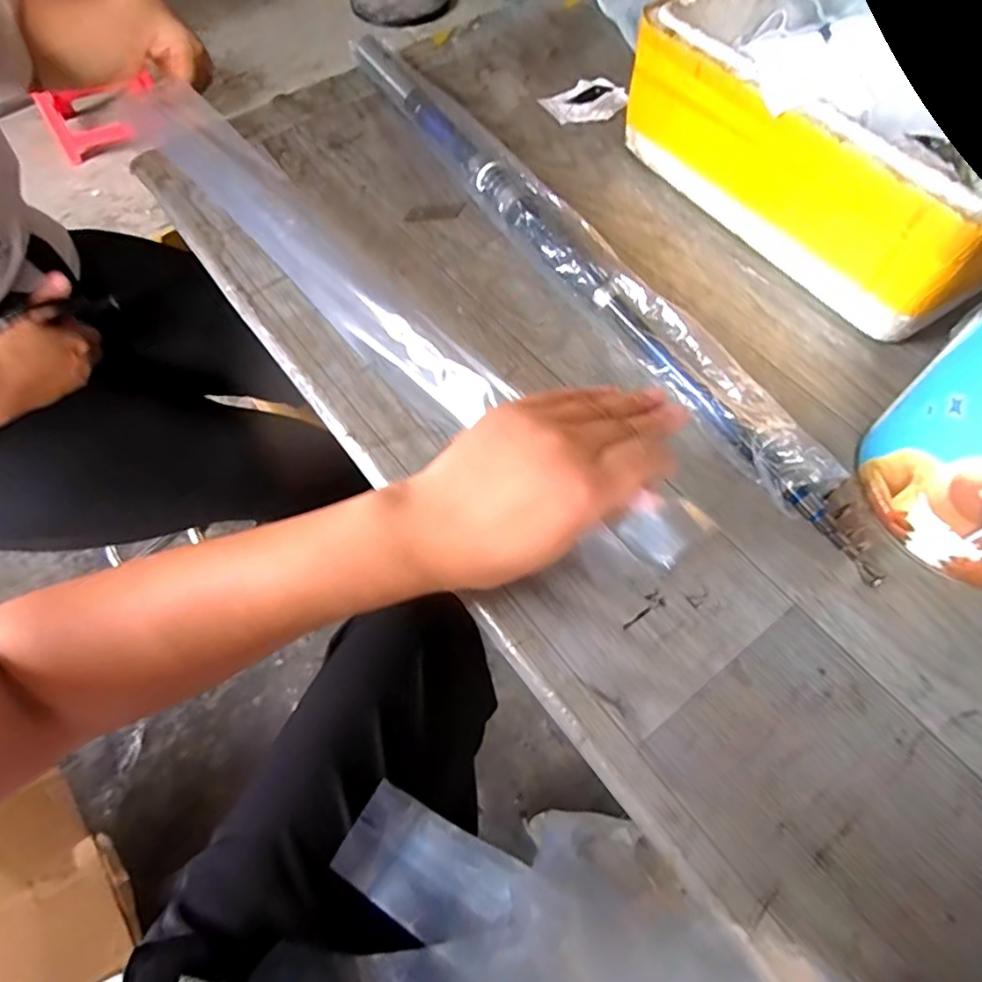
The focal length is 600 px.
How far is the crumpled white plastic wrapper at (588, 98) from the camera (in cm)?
54.9
